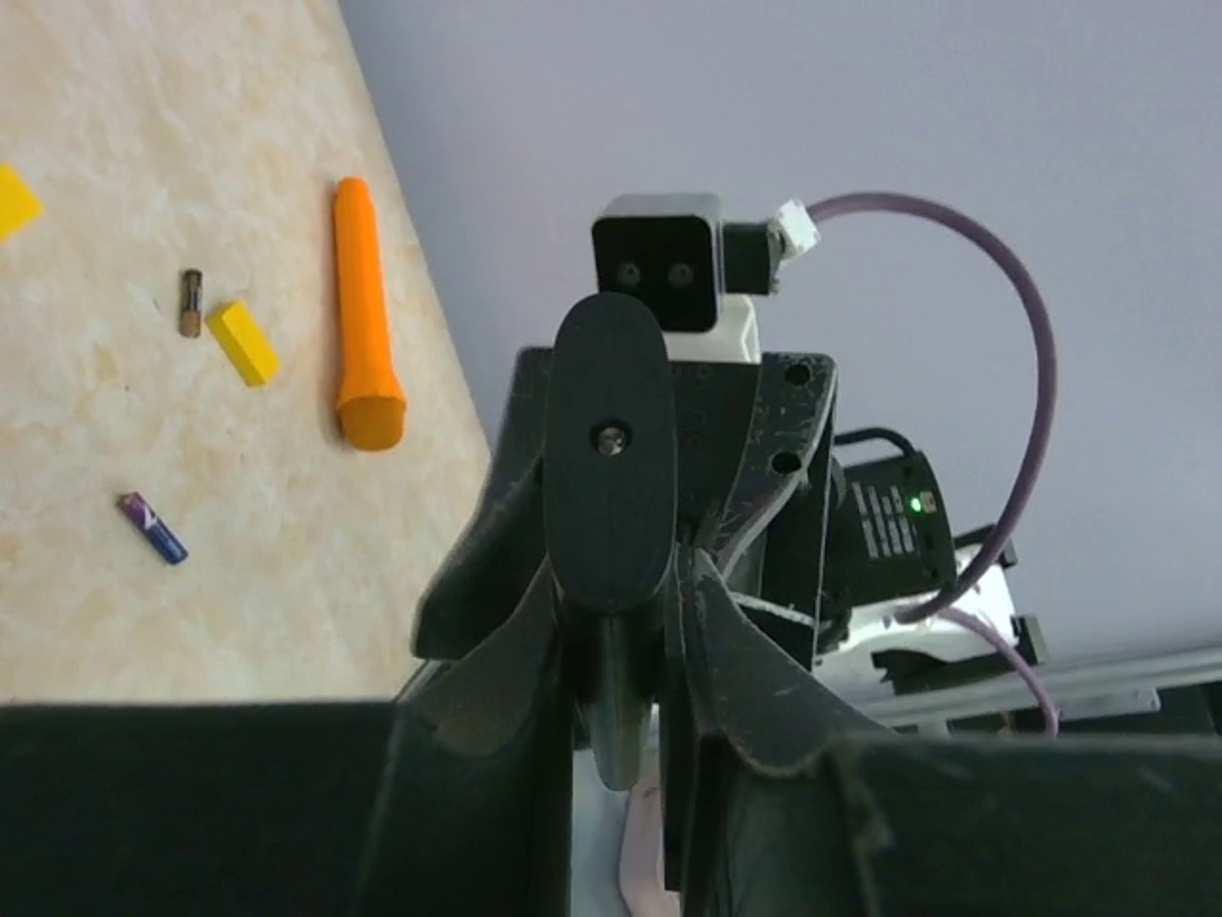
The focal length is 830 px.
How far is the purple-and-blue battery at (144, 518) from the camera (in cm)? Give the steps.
Real span ~ 4.5 cm
Edge pixels: (124, 495), (182, 561)
Apparent span = sqrt((182 - 124)**2 + (561 - 495)**2) = 88 px
Depth = focal length * real span / apparent span = 830 * 4.5 / 88 = 42.4 cm
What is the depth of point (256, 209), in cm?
57.4
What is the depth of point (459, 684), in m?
0.090
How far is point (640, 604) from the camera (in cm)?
9.1
